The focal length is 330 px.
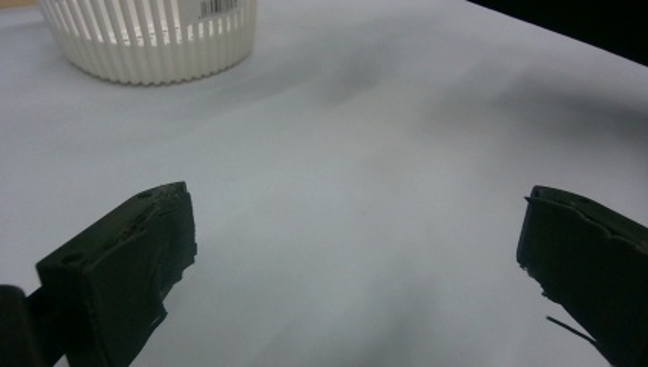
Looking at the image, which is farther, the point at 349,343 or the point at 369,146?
the point at 369,146

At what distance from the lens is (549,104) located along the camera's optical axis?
1.026 ft

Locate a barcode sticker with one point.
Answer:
(219,6)

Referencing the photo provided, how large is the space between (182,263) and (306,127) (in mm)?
155

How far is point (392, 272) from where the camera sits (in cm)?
15.7

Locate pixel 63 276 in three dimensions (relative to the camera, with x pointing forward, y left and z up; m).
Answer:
(0.054, 0.043, -0.015)

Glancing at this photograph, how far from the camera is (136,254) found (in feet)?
0.217

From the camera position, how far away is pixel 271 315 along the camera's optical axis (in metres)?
0.134

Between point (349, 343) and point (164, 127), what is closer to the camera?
point (349, 343)

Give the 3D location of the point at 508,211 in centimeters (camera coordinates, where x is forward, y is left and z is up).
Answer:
(20.0, -11.3, -1.8)

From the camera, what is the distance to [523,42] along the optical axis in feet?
1.415

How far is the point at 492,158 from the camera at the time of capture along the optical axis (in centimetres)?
23.7

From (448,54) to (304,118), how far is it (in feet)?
0.714

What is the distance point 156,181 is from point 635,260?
18.5 cm

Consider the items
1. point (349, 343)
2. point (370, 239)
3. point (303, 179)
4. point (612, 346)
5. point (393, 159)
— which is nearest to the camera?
point (612, 346)

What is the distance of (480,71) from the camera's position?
1.125ft

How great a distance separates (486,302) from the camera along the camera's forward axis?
15.4 cm
